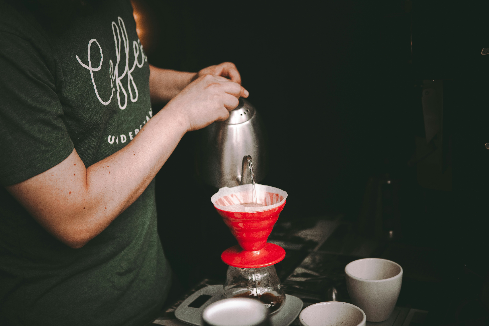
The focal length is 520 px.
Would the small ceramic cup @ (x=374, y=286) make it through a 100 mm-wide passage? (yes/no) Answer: yes
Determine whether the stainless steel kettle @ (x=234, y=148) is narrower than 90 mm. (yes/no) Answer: no
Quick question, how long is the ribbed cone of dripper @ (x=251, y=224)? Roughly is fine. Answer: 122 mm
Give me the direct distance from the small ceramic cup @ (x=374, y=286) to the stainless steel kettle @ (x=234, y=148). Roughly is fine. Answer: 323 mm
